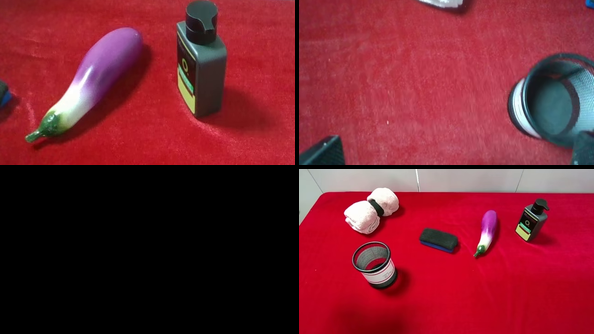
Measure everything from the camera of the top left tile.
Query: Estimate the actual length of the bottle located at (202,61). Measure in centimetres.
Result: 15.0 cm.
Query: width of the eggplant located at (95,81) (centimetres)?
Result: 4.5 cm.
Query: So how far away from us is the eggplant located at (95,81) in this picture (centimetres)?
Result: 45.0 cm.
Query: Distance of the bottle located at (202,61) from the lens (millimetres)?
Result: 377 mm.
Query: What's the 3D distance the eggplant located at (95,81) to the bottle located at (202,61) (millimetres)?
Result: 157 mm.
